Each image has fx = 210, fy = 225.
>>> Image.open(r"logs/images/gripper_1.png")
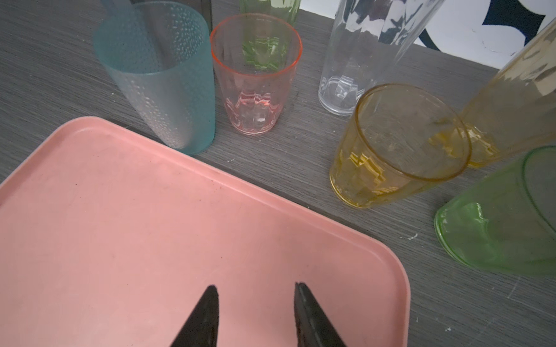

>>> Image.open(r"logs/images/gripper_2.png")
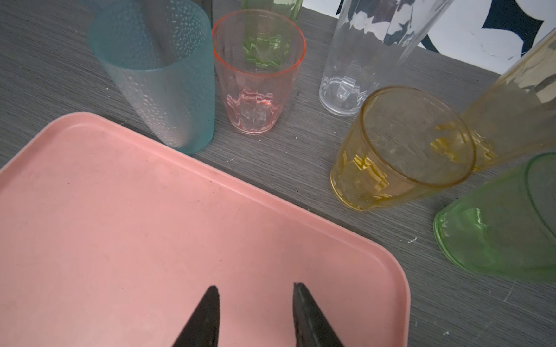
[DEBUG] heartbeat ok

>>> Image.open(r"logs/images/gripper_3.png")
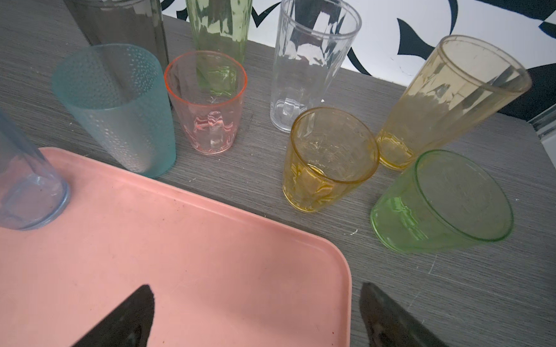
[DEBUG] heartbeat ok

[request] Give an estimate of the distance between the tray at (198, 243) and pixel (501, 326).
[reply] 32.4 cm
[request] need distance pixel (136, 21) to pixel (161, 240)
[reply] 20.0 cm
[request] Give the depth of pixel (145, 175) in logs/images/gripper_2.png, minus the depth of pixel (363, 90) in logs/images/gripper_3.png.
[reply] -19.9 cm
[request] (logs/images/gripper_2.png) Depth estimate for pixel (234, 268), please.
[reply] 18.7 cm
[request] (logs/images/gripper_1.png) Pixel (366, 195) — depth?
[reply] 19.4 cm
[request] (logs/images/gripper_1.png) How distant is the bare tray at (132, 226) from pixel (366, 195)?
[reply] 21.8 cm
